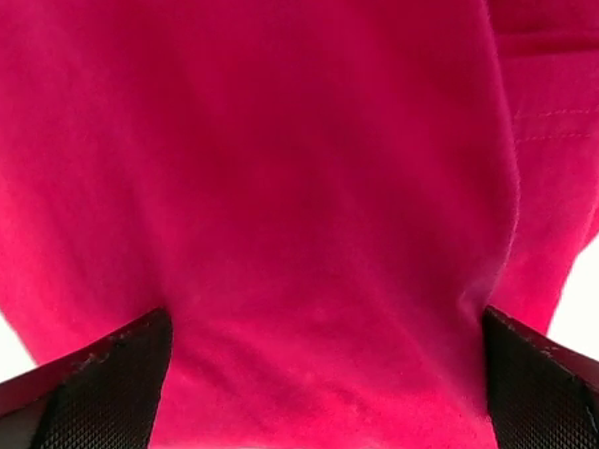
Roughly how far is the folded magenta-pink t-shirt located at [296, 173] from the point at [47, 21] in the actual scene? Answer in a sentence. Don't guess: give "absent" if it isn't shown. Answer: I'd say 6.6 cm.
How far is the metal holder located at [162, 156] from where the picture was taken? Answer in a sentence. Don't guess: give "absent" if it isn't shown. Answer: absent
